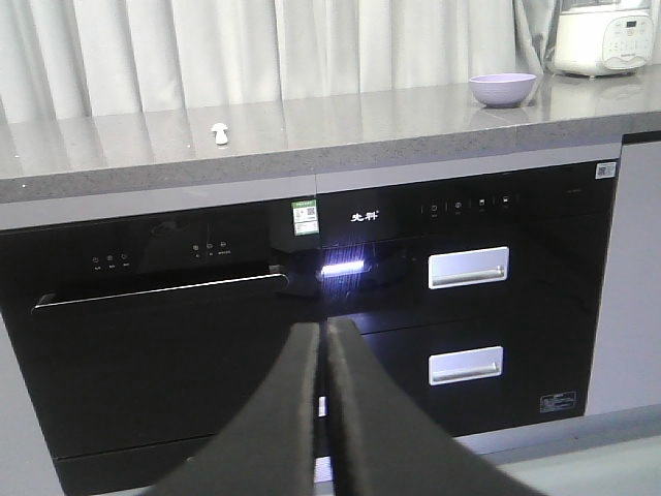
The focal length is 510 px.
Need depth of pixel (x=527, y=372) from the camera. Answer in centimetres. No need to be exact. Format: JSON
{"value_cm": 115}

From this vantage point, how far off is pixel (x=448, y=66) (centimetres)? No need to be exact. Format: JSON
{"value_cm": 150}

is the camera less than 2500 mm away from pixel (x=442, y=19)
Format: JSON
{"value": true}

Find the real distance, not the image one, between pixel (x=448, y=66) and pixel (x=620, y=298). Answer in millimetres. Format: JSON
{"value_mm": 781}

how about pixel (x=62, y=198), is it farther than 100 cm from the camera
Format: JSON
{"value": false}

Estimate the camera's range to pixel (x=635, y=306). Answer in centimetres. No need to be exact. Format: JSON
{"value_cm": 112}

